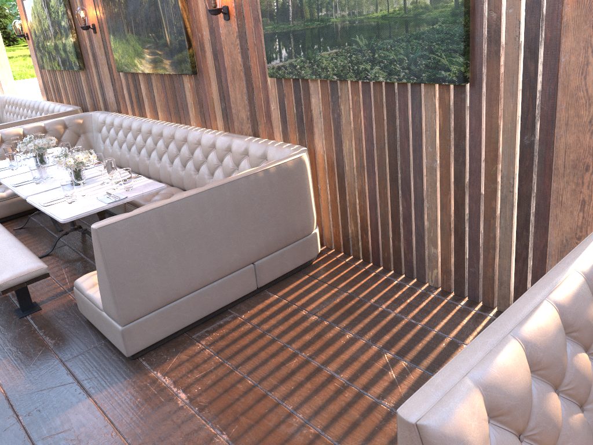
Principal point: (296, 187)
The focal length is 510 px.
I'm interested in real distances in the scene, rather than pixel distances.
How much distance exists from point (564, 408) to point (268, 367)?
1589mm

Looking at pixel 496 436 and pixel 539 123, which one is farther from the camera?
pixel 539 123

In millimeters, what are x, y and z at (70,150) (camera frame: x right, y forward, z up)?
(-2004, 4552, 328)

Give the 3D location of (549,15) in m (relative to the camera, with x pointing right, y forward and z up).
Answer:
(1.17, 2.37, 0.80)

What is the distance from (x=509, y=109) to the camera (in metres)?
2.64

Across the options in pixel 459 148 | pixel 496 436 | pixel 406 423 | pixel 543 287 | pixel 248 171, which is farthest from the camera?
pixel 248 171

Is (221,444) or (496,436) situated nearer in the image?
(496,436)

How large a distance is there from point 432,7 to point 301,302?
196 centimetres

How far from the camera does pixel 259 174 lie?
3.35 metres

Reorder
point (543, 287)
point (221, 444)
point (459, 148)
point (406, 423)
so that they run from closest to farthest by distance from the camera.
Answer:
point (406, 423) → point (543, 287) → point (221, 444) → point (459, 148)

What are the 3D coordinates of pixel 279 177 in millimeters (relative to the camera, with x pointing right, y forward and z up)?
(-112, 3464, 74)

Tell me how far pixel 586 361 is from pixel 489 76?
1.53 metres

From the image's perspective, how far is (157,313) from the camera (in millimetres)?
3003

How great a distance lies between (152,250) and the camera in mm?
2911

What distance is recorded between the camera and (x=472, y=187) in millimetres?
2945

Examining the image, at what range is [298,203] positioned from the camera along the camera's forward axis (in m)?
3.62

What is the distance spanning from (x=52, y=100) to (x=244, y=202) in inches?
245

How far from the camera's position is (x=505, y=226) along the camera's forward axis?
9.39ft

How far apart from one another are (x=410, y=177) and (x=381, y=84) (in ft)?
2.02

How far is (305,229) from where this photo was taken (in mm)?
3716

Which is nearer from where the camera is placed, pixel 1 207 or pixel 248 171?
pixel 248 171

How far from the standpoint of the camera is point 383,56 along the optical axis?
10.0 ft

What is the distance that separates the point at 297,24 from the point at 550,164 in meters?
1.86
